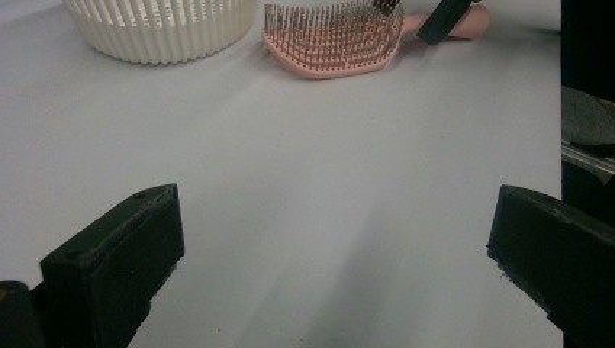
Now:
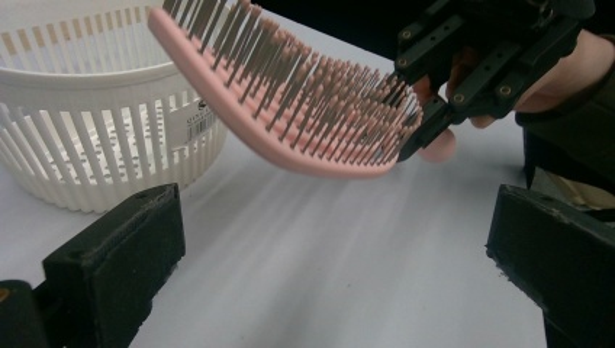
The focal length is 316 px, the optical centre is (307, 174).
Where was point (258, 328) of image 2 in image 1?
[281, 141]
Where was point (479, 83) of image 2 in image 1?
moved
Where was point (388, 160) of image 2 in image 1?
moved
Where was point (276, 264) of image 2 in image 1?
[296, 103]
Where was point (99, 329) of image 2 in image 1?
on the gripper
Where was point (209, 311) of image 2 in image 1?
[239, 129]
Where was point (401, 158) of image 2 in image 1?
moved
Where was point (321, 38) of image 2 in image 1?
out of view
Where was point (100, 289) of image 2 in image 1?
on the gripper
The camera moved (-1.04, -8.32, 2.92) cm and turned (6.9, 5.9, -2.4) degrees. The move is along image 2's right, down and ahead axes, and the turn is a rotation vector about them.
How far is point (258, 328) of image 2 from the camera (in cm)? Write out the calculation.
Match in image 1: (281, 141)
Lens distortion: small
Without the rotation = (281, 141) rotated by (-6.9, -5.9, 2.4) degrees = (249, 177)
Shift in y = 177 − 328 = -151 px
Pixels from centre = 177 − 174 = 3 px
Depth = (focal length × move down − pixels from centre × move ahead) / shift = (316 × (-8.32) − 3 × 2.92) / (-151) = (-2629.12 − 8.76) / (-151) = -2637.88 / (-151) = 17.5 cm
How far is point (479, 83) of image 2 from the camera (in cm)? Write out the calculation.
Match in image 1: it moved, so can't triangulate
Depth by eye ≈ 16.6 cm
